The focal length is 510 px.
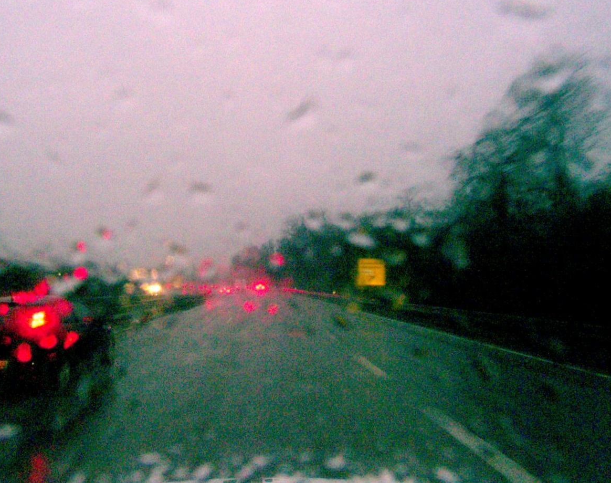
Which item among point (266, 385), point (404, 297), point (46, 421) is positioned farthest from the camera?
point (404, 297)

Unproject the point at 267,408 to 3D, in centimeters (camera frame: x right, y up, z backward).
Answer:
(-49, -213, -641)

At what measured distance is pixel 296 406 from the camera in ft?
21.0

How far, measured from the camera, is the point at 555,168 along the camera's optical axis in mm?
38383

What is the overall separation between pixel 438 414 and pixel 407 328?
3820cm

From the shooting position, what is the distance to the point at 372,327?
144 ft

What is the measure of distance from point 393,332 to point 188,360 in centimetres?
3482

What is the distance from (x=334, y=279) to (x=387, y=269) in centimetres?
454

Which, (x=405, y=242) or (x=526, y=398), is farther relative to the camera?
(x=405, y=242)

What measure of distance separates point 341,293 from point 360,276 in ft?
7.23

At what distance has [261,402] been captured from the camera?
6.68m

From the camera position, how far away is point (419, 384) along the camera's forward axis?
7.99 m

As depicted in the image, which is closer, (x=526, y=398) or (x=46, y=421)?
(x=46, y=421)

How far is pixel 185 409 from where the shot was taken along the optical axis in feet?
20.4

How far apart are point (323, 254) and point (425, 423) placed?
1522 inches

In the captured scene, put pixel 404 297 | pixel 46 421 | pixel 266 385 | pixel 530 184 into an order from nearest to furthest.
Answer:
pixel 46 421 < pixel 266 385 < pixel 530 184 < pixel 404 297

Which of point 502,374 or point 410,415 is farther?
point 502,374

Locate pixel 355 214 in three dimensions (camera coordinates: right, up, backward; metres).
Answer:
(4.10, 2.20, -44.32)

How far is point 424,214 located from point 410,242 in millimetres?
2546

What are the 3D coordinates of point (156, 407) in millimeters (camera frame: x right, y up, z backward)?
(-1915, -2094, -6247)

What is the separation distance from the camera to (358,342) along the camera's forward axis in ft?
142

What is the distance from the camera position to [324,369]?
31.0 feet

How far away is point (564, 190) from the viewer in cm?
3835
